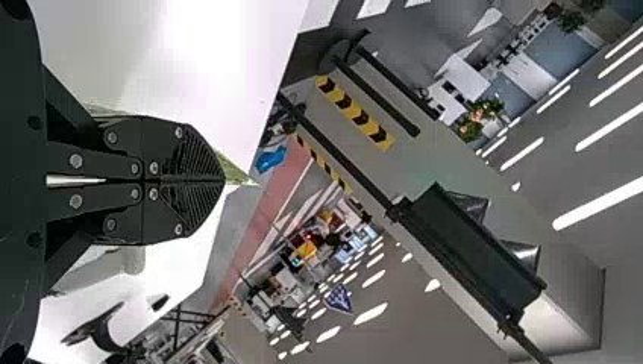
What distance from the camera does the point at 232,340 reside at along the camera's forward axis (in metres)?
8.952

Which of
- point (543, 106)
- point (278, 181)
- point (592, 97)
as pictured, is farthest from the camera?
point (543, 106)

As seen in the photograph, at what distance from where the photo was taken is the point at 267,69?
1.862ft

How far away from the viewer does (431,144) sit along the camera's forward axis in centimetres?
272.0

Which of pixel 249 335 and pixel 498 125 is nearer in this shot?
pixel 249 335

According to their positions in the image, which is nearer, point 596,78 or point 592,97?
point 592,97

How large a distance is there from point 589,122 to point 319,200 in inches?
221.83

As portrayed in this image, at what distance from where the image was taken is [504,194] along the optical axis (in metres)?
2.705

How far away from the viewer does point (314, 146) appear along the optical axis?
9.707 ft

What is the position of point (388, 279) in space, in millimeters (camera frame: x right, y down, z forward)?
(1699, 2513, 8300)

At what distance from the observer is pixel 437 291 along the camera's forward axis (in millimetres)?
5346

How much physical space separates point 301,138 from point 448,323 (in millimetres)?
3147

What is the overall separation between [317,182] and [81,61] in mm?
5710

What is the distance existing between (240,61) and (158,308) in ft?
4.218

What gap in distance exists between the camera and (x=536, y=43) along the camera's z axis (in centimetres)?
1212.2

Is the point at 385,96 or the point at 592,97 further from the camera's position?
the point at 592,97

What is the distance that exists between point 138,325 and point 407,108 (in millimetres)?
2527

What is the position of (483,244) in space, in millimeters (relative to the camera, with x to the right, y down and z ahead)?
(792, 317, 1608)

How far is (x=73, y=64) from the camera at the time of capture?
314mm

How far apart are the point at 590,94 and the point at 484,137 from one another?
224.03 inches

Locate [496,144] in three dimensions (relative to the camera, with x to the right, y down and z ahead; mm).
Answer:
(6318, -1290, 11822)

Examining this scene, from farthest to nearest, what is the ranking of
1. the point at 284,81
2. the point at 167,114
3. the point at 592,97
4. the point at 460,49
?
1. the point at 592,97
2. the point at 460,49
3. the point at 284,81
4. the point at 167,114

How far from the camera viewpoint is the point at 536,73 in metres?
12.464
